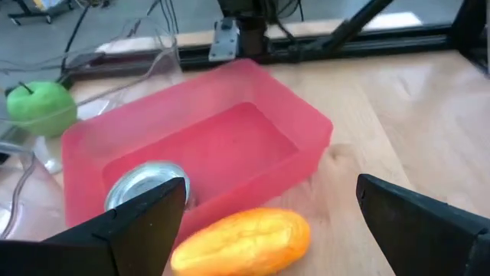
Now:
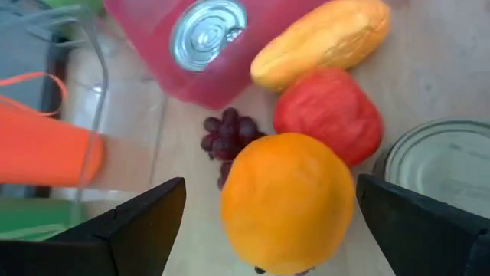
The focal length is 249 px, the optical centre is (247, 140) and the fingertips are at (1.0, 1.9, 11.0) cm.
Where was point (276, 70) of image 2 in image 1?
[195, 269]
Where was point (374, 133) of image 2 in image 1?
out of view
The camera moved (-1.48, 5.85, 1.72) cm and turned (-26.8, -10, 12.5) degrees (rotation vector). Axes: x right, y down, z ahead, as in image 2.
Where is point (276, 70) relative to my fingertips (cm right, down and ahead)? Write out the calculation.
In image 1: (195, 269)
Lens distortion: small
Without the rotation = (195, 269) rotated by (26.8, 10, -12.5) degrees = (256, 145)
Parallax in y = 145 - 70 = 75 px
Pixels from centre = 145 - 140 = 5 px
Depth = (focal length * move down - pixels from centre * move ahead) / parallax = (249 * 5.85 - 5 * 1.72) / 75 = (1456.65 - 8.6) / 75 = 1448.05 / 75 = 19.3 cm
Right of the camera = (x - centre x) * depth / focal length = (276 - 247) * 19.3 / 249 = 2.2 cm
Down from the camera = (y - centre y) * depth / focal length = (70 - 140) * 19.3 / 249 = -5.4 cm
Offset = (right, down, depth) - fingertips = (2.2, -5.4, 19.3) - (1.0, 1.9, 11.0) = (1.2, -7.3, 8.3) cm
Is that point where the fingertips would close? no
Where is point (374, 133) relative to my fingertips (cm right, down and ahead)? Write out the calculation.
In image 1: out of view, so can't triangulate
Estimated depth: about 15.2 cm
Right of the camera = (x - centre x) * depth / focal length = (374 - 247) * 15.2 / 249 = 7.8 cm
Down from the camera = (y - centre y) * depth / focal length = (133 - 140) * 15.2 / 249 = -0.4 cm
Offset = (right, down, depth) - fingertips = (7.8, -0.4, 15.2) - (1.0, 1.9, 11.0) = (6.8, -2.3, 4.2) cm
Is that point where the fingertips would close? no
